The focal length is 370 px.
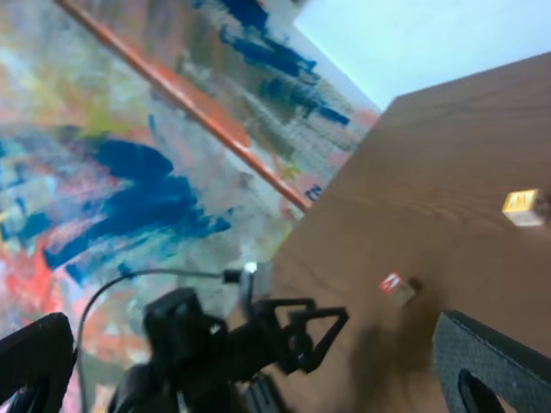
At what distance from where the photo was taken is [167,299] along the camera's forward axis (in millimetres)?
424

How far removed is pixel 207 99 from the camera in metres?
1.18

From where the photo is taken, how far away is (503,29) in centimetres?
70.6

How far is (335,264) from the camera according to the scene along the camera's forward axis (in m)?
0.75

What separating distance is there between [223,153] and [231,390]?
85.9 centimetres

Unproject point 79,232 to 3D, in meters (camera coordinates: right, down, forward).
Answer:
(-0.605, 0.080, 1.104)

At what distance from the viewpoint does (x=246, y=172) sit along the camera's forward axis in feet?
4.04

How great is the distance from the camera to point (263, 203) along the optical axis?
4.121 ft

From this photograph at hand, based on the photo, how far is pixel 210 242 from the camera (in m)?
1.22

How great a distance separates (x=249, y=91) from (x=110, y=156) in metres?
0.49

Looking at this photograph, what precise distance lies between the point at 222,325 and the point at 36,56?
1.04 m

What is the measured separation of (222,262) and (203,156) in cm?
35.4

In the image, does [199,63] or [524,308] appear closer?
[524,308]

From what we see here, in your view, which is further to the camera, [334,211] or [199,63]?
[199,63]

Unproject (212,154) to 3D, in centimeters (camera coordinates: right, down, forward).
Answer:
(-20.5, -16.9, 119.8)

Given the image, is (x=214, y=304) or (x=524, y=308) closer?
(x=524, y=308)

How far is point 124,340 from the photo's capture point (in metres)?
1.17

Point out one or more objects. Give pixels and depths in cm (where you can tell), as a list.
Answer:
- pale blue-white wall (435, 46): 85.6 cm
- orange-brown band (194, 103)
